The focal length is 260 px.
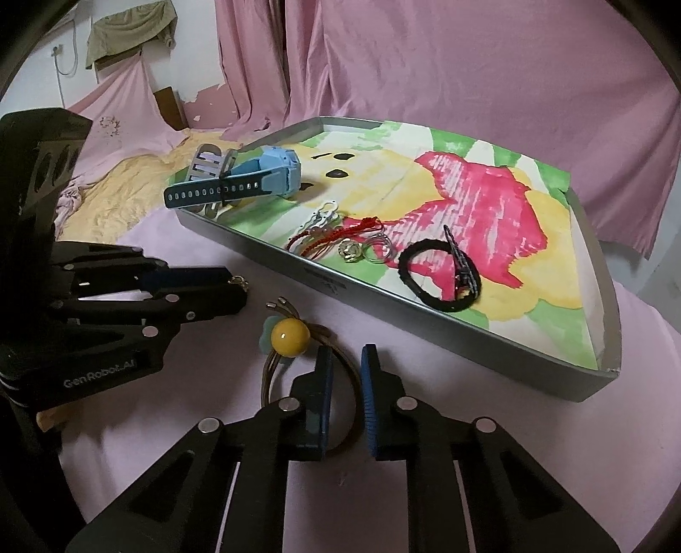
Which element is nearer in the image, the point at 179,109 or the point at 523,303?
the point at 523,303

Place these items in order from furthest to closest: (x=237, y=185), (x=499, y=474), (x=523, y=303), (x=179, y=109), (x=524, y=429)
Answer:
(x=179, y=109) → (x=237, y=185) → (x=523, y=303) → (x=524, y=429) → (x=499, y=474)

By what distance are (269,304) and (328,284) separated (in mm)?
32

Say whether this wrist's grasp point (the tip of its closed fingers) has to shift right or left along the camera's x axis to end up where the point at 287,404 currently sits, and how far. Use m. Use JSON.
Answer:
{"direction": "left", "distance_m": 0.018}

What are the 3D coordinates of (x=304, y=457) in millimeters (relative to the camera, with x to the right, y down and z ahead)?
(-11, 49, 63)

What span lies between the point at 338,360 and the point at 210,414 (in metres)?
0.073

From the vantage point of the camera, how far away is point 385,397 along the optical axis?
0.270 feet

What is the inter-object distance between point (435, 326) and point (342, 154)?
0.809 ft

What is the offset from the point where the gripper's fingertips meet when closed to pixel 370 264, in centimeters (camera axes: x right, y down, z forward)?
(1.7, -5.1, 3.5)

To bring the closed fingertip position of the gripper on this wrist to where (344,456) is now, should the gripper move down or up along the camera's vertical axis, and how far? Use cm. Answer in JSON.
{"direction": "down", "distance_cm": 3.8}

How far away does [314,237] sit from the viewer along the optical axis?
178mm

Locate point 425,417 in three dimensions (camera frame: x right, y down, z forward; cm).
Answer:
(2.5, 3.9, 6.9)

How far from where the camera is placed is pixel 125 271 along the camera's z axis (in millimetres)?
113

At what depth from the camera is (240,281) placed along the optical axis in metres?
0.157

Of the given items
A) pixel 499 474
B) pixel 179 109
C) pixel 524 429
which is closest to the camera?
pixel 499 474

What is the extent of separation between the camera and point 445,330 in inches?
4.31

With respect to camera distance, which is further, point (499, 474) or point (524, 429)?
point (524, 429)

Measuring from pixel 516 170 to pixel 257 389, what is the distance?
0.313 metres

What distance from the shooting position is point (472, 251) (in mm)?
169

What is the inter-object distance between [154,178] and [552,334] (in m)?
1.565

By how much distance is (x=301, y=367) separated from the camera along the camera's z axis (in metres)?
0.125

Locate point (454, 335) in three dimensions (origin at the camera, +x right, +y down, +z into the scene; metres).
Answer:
(0.051, 0.022, 0.109)

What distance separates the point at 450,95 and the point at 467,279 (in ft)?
2.702

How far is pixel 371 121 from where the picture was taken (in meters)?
0.291

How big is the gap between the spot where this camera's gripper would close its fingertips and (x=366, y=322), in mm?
23

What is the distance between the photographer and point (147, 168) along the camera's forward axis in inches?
45.29

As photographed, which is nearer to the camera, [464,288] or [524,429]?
[524,429]
